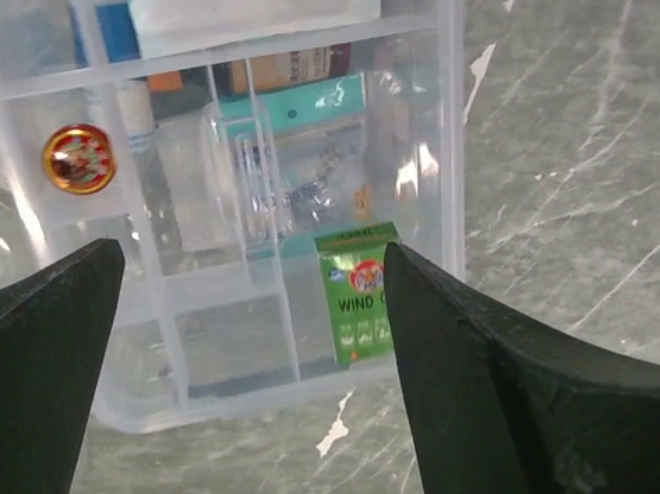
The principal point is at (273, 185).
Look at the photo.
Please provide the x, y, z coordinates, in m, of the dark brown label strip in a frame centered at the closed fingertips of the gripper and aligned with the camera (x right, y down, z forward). (0.010, -0.076, 0.116)
